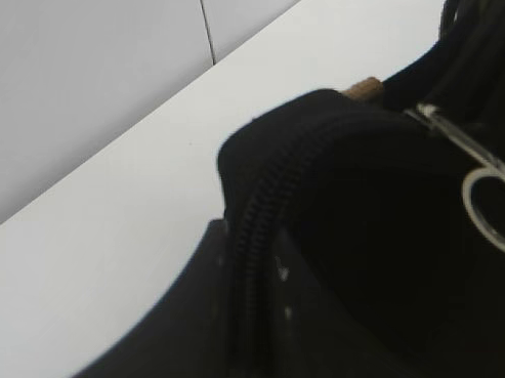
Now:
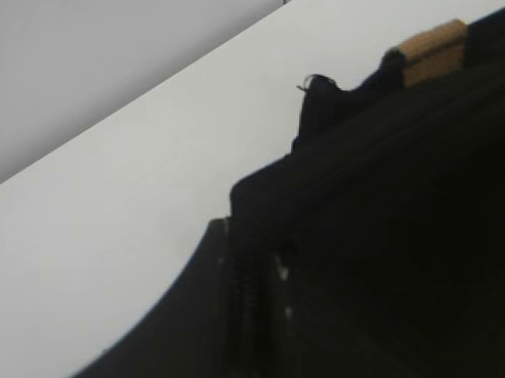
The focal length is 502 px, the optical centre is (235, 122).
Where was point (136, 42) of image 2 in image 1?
[66, 116]
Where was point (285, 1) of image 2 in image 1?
[215, 62]
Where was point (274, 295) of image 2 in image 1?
on the gripper
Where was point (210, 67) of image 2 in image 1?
[145, 133]
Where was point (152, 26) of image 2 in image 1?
[81, 98]
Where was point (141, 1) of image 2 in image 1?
[68, 75]
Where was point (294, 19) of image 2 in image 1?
[224, 79]
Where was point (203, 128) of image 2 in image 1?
[141, 196]
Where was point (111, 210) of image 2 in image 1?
[47, 295]
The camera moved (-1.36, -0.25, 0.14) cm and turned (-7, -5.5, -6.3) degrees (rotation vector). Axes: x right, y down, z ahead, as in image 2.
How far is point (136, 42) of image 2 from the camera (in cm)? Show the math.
In image 1: (66, 116)
Lens distortion: small
Corrected for the turn = (66, 116) rotated by (7, 5.5, 6.3) degrees = (122, 40)
Parallax in x = 122 - 136 = -14 px
Pixels from centre = 122 - 235 = -113 px
Depth = (focal length * move right - pixels from centre * move ahead) / parallax = (502 * (-1.36) - (-113) * 0.14) / (-14) = (-682.72 - (-15.82)) / (-14) = -666.9 / (-14) = 47.6 cm
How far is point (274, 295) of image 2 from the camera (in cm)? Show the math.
In image 1: it moves with the camera, so can't triangulate
Estimated depth ≈ 8.5 cm
